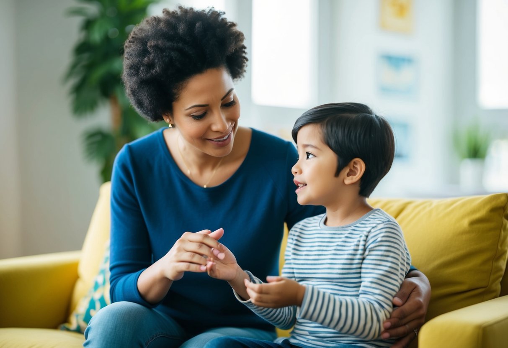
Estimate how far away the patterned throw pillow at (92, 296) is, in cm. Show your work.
Edges: (109, 244), (60, 329)
Real size ≈ 33.8 cm
Size in the image = √((109 − 60)² + (329 − 244)²) = 98 px
Focal length ≈ 520 px
Distance = focal length × real size ÷ size in the image = 520 × 33.8 ÷ 98 = 179.3 cm
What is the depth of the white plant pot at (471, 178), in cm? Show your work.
Edges: (471, 158), (471, 193)
Real size ≈ 27.3 cm
Size in the image = 193 − 158 = 35 px
Distance = focal length × real size ÷ size in the image = 520 × 27.3 ÷ 35 = 405.6 cm
